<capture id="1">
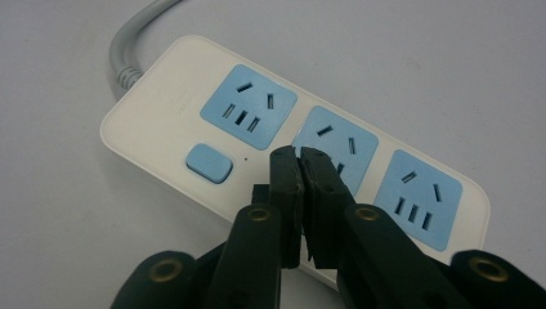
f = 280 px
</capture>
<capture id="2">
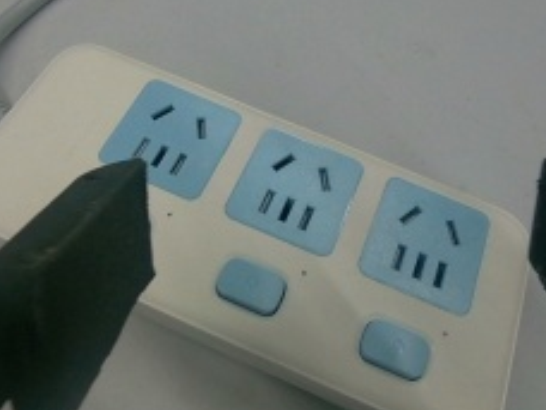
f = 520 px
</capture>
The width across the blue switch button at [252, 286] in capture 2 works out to 0.5 inches.
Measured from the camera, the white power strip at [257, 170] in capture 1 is 4.6 inches away.
